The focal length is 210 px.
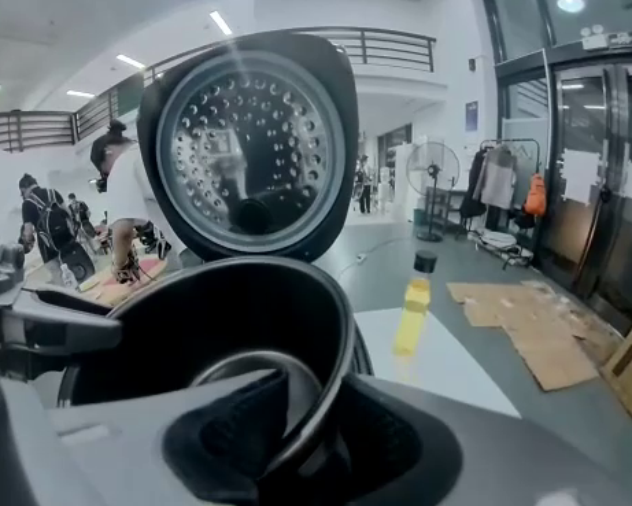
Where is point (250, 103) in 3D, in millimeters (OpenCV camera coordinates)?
(-68, -157, 188)

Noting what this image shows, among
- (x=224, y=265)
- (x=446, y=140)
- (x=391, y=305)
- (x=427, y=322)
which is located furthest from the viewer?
(x=446, y=140)

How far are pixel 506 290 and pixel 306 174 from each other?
2.39m

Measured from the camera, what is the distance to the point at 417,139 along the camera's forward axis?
4.07m

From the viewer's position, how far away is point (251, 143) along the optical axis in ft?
0.69

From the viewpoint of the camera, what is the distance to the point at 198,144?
215mm

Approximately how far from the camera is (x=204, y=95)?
18.3 cm

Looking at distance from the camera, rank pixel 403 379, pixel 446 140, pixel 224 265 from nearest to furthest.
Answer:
pixel 224 265
pixel 403 379
pixel 446 140

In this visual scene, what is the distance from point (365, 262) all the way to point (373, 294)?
64.9 cm

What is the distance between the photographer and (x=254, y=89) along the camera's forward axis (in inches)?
7.07

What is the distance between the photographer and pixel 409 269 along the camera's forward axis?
2.18m

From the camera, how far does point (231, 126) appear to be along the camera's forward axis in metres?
0.20

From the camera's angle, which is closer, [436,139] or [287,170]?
[287,170]

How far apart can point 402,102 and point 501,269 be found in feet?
11.19

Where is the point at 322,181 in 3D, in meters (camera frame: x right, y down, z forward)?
(0.007, -0.078, 0.221)

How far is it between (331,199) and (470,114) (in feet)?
12.62

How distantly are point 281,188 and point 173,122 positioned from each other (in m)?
0.16

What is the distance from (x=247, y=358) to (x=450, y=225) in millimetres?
3965

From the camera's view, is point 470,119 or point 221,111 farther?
point 470,119

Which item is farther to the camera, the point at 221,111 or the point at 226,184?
the point at 226,184

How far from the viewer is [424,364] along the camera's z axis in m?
0.33

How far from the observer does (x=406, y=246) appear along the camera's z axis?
9.231 feet

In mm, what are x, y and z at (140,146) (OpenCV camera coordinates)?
(-210, -134, 193)
